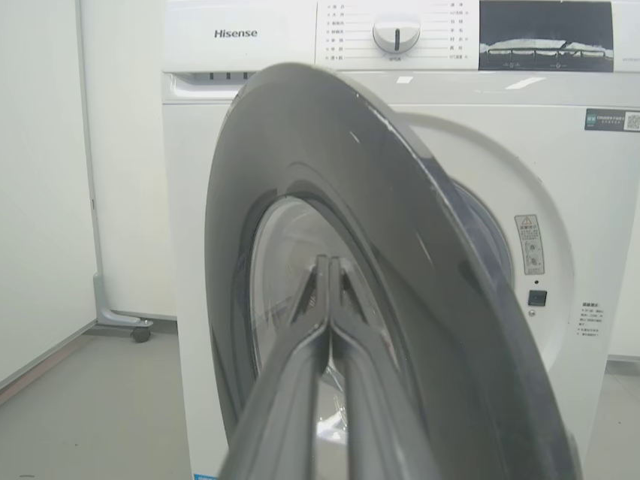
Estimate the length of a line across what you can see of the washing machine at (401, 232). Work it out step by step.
True size ≈ 57.8 cm
Edges: (171, 237), (631, 229)
Size in pixels = √((631 - 171)² + (237 - 229)²) = 460 px
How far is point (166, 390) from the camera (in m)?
0.96
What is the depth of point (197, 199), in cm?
48.9
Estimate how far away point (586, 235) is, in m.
0.43
